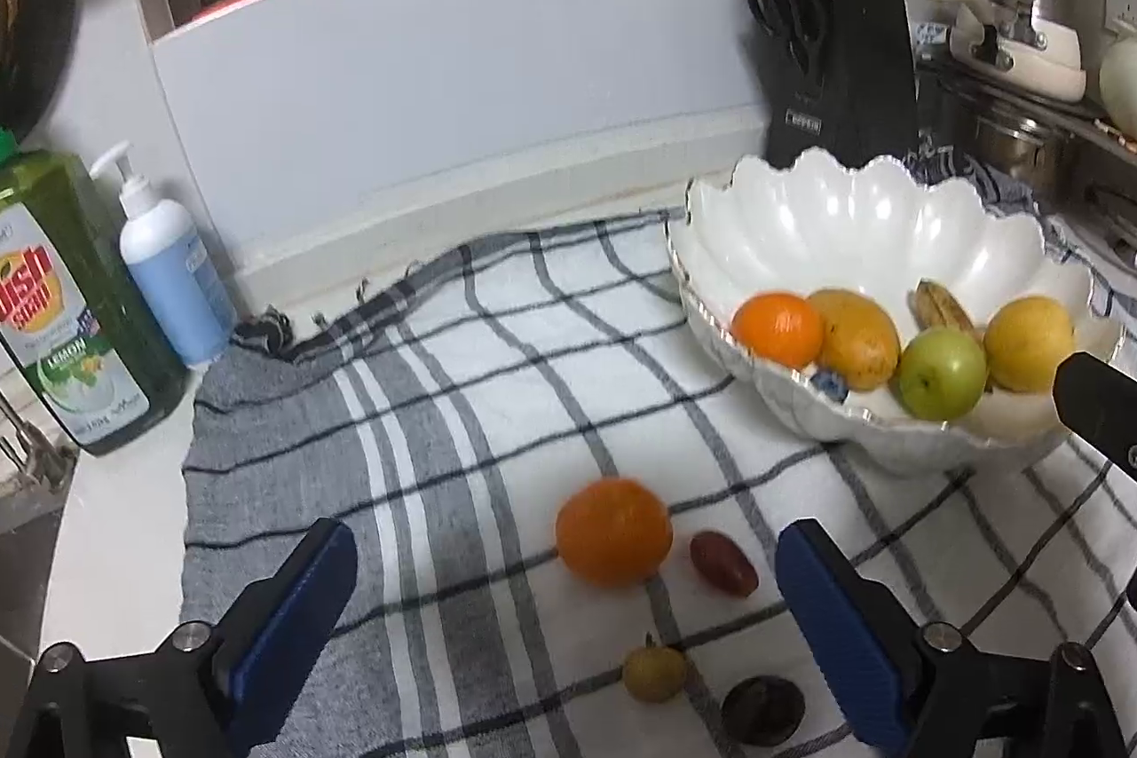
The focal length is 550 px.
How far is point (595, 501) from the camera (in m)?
0.21
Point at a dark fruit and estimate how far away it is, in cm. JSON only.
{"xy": [761, 713], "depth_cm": 14.9}
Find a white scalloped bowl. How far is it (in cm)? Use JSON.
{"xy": [805, 227], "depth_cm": 35.9}
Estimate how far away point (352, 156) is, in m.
0.38
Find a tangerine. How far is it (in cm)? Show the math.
Location: (613, 528)
Edges: (566, 500), (659, 563)
Size in the image = sqrt((659 - 566)^2 + (563 - 500)^2) = 112 px
True size: about 4.4 cm
Depth = focal length * true size / size in the image = 550 * 4.4 / 112 = 21.6 cm
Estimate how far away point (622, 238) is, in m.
0.41
